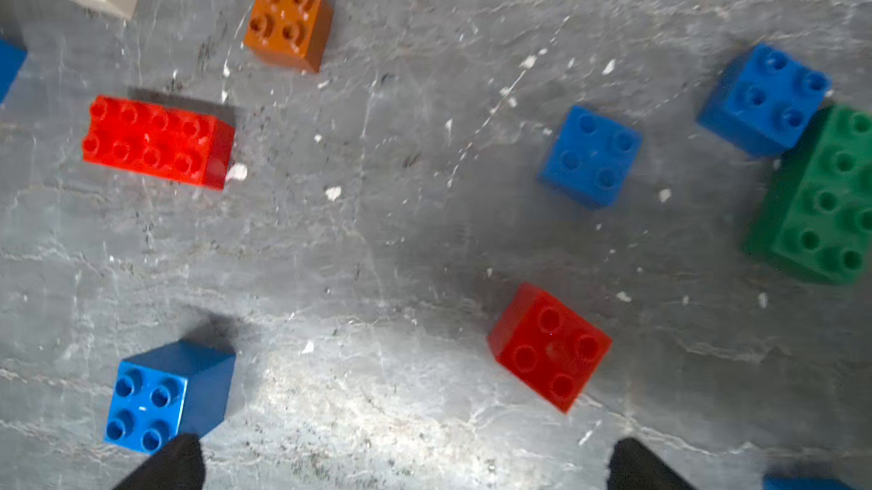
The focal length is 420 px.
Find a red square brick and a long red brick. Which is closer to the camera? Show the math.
Red square brick: at (549, 347), depth ≈ 15.7 cm
Long red brick: at (157, 141), depth ≈ 20.1 cm
Depths: 15.7 < 20.1
Closer: red square brick
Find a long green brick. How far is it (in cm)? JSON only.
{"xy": [833, 196], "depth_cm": 16.5}
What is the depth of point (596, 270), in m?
0.194
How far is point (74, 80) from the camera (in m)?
0.230
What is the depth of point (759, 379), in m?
0.184
